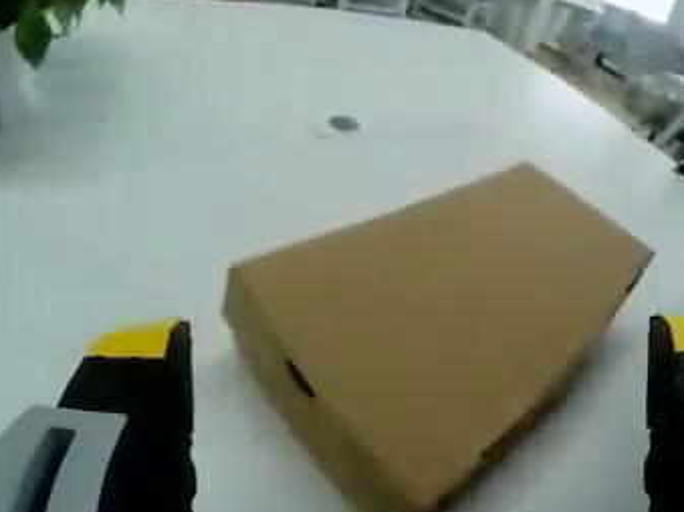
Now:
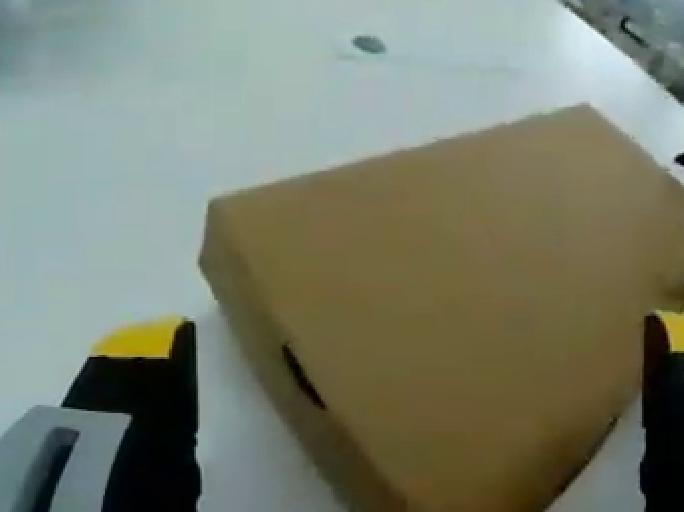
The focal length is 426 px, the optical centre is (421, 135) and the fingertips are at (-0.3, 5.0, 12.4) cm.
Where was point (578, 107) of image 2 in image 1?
[520, 166]
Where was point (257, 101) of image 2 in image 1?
[252, 181]
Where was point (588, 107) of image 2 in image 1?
[528, 165]
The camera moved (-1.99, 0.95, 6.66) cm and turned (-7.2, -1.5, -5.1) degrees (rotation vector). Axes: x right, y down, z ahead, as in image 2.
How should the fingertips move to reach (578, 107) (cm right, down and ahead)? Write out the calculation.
In image 1: (520, 166)
Lens distortion: too large to triangulate
Estimated depth ≈ 31.2 cm
Right of the camera ≈ 12.0 cm
Down from the camera ≈ -2.1 cm
From the fingertips = (right, down, depth) - fingertips = (12.0, -2.1, 31.2) - (-0.3, 5.0, 12.4) = (12.3, -7.1, 18.8) cm
Would closing now pinch that exact spot? no
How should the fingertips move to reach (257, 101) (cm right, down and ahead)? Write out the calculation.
In image 1: (252, 181)
Lens distortion: too large to triangulate
Estimated depth ≈ 33.9 cm
Right of the camera ≈ -13.8 cm
Down from the camera ≈ -2.8 cm
From the fingertips = (right, down, depth) - fingertips = (-13.8, -2.8, 33.9) - (-0.3, 5.0, 12.4) = (-13.5, -7.8, 21.5) cm
Would closing now pinch that exact spot? no
